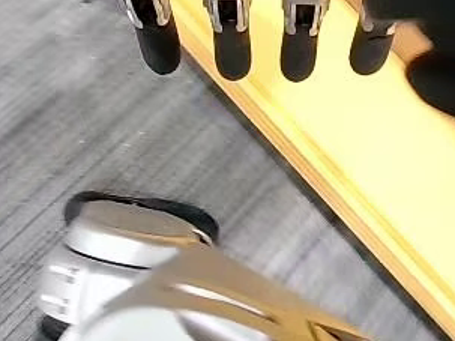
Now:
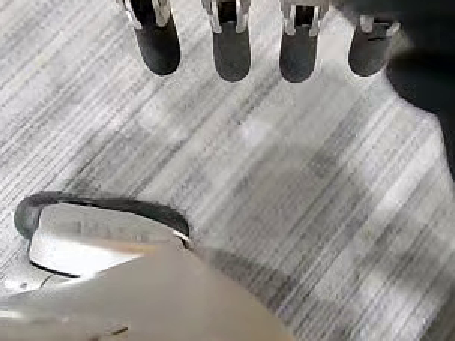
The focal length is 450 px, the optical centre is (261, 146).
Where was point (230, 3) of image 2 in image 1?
on the gripper
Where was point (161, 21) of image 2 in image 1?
on the gripper
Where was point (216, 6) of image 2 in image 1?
on the gripper
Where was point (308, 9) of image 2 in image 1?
on the gripper
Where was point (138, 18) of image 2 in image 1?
on the gripper
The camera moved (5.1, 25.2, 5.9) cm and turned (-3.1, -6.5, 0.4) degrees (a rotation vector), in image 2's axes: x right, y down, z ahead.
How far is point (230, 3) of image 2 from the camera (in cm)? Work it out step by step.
Match in image 1: it moves with the camera, so can't triangulate
Estimated depth ≈ 16.2 cm
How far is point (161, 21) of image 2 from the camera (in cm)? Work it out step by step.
Match in image 1: it moves with the camera, so can't triangulate
Estimated depth ≈ 15.8 cm
